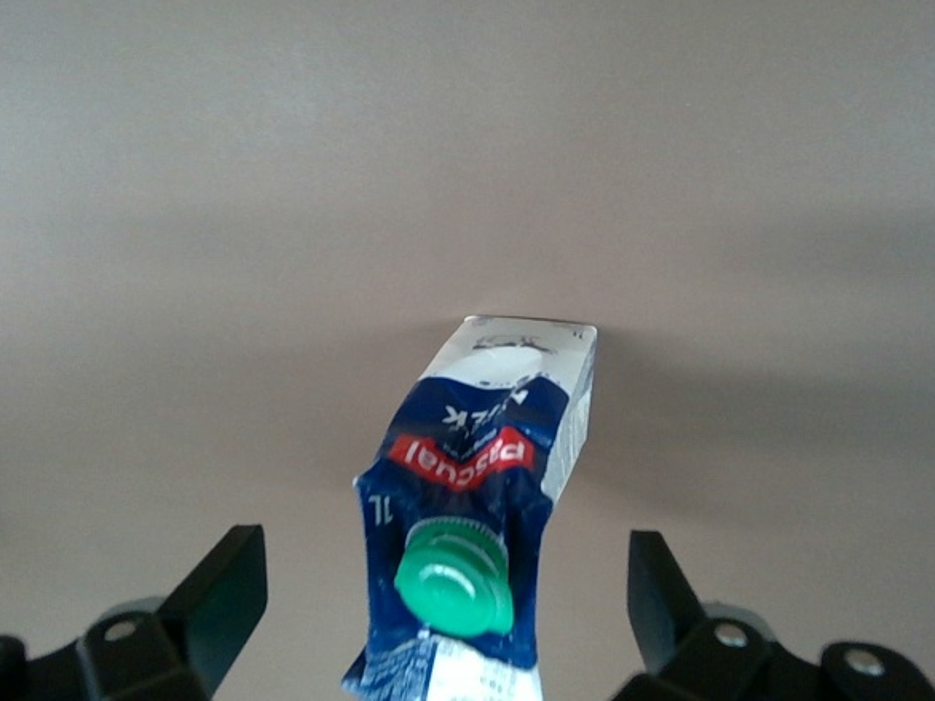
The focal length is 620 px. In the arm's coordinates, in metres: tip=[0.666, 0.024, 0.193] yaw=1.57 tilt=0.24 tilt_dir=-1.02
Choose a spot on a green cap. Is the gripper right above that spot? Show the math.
Green cap: at (452, 572)
Spot straight below the gripper: (454, 541)
Offset right in the image ≈ 0.000 m
Offset up in the image ≈ -0.007 m
Image right, in the arm's axes = (cos(yaw), sin(yaw)) = (cos(1.57), sin(1.57)) = (0.001, 1.000)
Image up, in the arm's axes = (-sin(yaw), cos(yaw)) = (-1.000, 0.001)
Move = offset right · image right + offset up · image up = 0.000 · (0.001, 1.000) + (-0.007) · (-1.000, 0.001) = (0.007, 0.000) m
New position = tip + move = (0.666, 0.024) + (0.007, 0.000) = (0.673, 0.024) m
Distance to move = √(0.007² + 0.000²) = 0.007 m
Lined up (within 0.02 m)? 0.007 < 0.02, so yes
